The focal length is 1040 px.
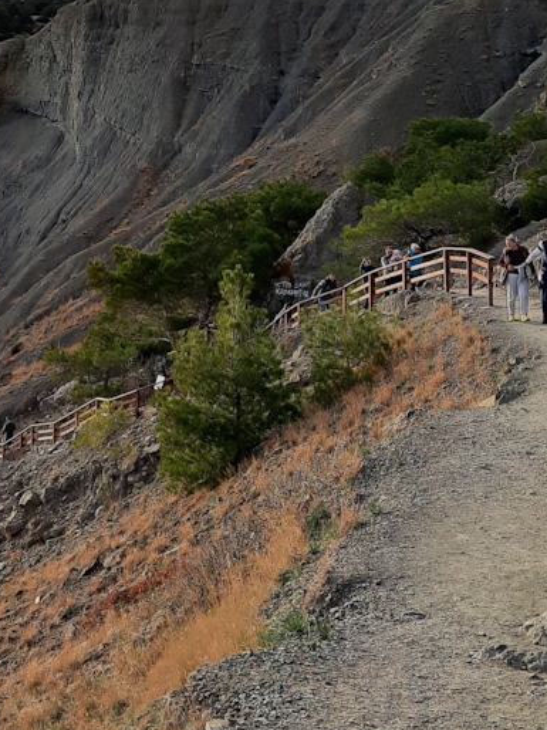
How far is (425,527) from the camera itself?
36.4 ft

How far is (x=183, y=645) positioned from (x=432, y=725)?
3.33 m

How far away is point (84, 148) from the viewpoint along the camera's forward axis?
2473 inches

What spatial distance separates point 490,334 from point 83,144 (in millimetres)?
49643

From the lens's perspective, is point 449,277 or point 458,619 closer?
point 458,619

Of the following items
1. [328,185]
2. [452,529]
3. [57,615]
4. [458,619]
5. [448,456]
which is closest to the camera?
[458,619]

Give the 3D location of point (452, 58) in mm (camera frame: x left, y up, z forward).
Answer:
(-8346, 14133, 46917)

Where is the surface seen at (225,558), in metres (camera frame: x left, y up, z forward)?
(0.58, -2.17, 12.80)

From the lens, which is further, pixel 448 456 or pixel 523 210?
pixel 523 210

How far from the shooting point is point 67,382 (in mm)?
35549

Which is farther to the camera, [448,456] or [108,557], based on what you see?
[108,557]

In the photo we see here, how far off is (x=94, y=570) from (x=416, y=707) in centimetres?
1019

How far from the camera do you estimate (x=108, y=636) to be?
41.5ft

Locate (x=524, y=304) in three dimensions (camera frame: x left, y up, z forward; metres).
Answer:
(-4.71, 1.21, 20.02)

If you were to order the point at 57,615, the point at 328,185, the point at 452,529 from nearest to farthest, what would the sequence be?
the point at 452,529
the point at 57,615
the point at 328,185

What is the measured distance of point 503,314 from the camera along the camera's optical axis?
66.3 feet

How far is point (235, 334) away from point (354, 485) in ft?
17.5

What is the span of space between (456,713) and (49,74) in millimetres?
68292

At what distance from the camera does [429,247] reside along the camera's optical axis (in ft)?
101

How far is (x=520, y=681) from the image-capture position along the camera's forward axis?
25.1 feet

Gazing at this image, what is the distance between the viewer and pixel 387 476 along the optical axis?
42.8 ft

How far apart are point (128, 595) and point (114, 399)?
1234 cm

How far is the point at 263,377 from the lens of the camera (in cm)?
1778
